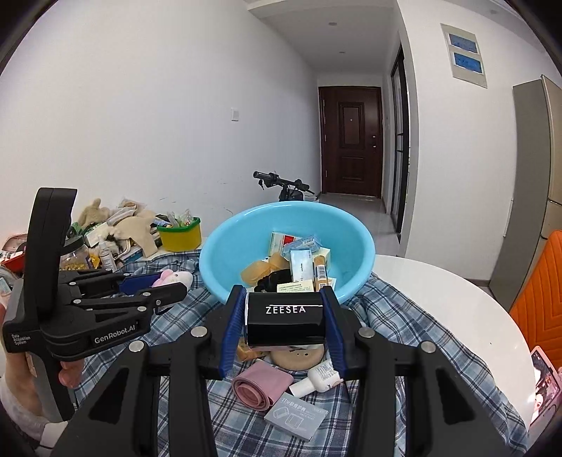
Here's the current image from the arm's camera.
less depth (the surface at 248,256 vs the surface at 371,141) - the surface at 248,256
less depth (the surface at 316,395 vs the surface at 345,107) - the surface at 316,395
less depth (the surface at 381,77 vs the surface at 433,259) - the surface at 433,259
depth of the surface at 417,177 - 1.25 metres
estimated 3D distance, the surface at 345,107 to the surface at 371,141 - 0.80 metres
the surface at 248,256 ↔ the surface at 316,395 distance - 0.32 metres
